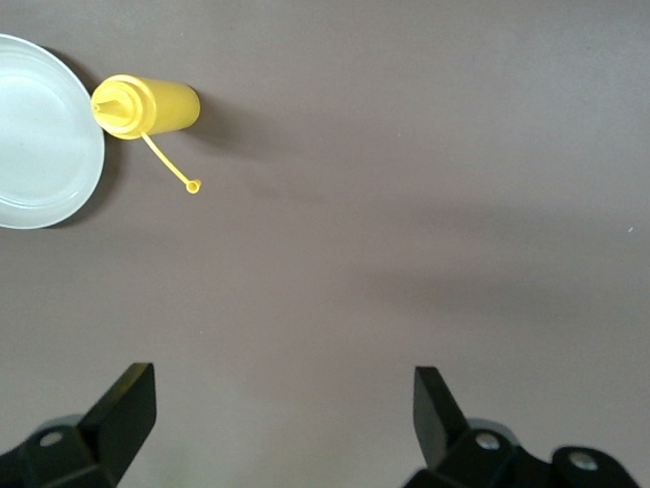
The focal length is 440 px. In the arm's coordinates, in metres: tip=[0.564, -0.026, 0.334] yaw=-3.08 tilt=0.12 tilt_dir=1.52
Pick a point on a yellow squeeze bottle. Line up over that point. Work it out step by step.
Yellow squeeze bottle: at (133, 107)
Where the gripper would land: (308, 199)
Gap right in the image ≈ -0.122 m
Gap up in the image ≈ 0.100 m
Image right, in the arm's axes = (cos(yaw), sin(yaw)) = (cos(-3.08), sin(-3.08)) = (-0.998, -0.062)
Image up, in the arm's axes = (-sin(yaw), cos(yaw)) = (0.062, -0.998)
Move = gap right × image right + gap up × image up = -0.122 × (-0.998, -0.062) + 0.100 × (0.062, -0.998) = (0.128, -0.092) m
Goal = tip + move = (0.564, -0.026) + (0.128, -0.092) = (0.692, -0.118) m
Distance to move = √(0.128² + (-0.092)²) = 0.158 m
Lined up to begin with (within 0.02 m)? 0.158 ≥ 0.02, so no
